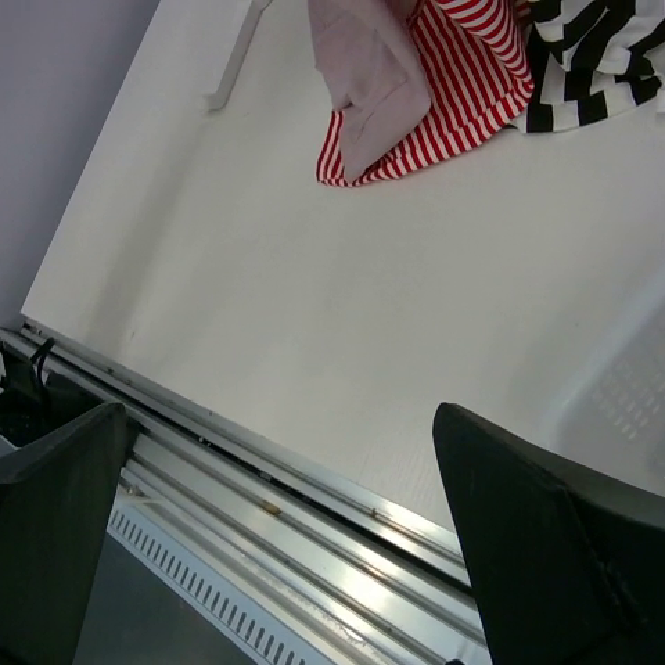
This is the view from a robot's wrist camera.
Fingertips to the striped cloth at column 478, row 61: how far, in cm? Just the number.
Answer: 43.6
Fingertips to the white basket at column 637, row 416: how far, in cm? Just the number.
Answer: 30.4
